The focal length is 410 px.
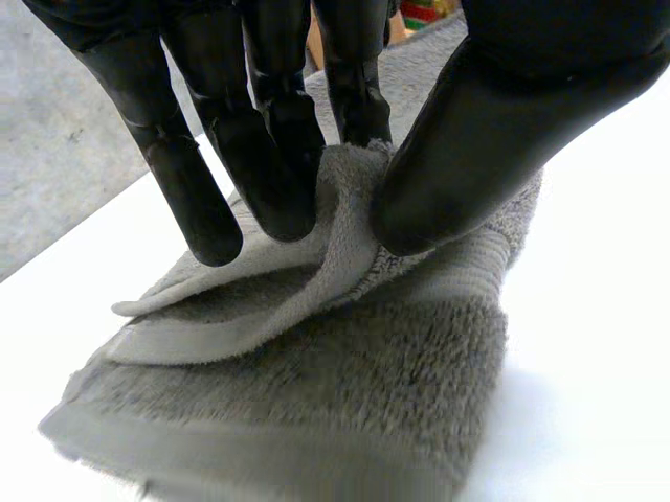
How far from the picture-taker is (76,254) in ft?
1.553

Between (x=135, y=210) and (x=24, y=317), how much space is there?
192 mm

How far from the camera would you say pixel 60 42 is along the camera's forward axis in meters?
0.627

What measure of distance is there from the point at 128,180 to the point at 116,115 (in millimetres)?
112

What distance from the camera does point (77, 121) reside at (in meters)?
0.638

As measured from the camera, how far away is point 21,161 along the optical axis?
22.32 inches

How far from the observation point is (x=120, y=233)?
1.515 feet

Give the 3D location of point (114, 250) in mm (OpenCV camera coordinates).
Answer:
(-227, -4, 419)

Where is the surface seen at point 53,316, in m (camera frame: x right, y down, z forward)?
(-0.235, 0.052, 0.339)

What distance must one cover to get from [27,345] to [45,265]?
0.235 meters

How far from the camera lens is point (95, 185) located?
2.135 feet

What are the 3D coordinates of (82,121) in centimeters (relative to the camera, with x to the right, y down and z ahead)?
(-40.1, -21.0, 64.4)

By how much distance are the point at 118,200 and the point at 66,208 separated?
0.072 metres

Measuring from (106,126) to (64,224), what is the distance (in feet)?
0.606

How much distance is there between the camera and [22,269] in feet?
1.751

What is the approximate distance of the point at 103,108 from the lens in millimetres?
675

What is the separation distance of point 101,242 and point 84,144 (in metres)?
0.264

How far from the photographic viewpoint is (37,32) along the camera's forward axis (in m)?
0.601
